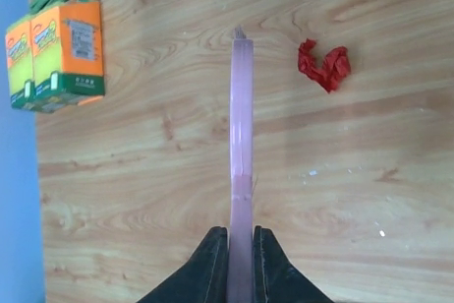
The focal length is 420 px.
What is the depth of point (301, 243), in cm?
42.9
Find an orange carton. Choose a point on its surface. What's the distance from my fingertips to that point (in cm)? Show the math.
Where the fingertips would meet: at (222, 237), depth ≈ 14.9 cm
Orange carton: at (65, 27), depth ≈ 56.3 cm
Ahead = object depth − fingertip depth = 56.3 − 14.9 = 41.4 cm
Right of the fingertips ≈ -22.8 cm
Down from the fingertips ≈ -23.2 cm
Straight-line distance = √(ahead² + right² + down²) = √(41.4² + (-22.8)² + (-23.2)²) = 52.7 cm
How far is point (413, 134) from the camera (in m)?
0.36
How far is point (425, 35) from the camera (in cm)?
35.4
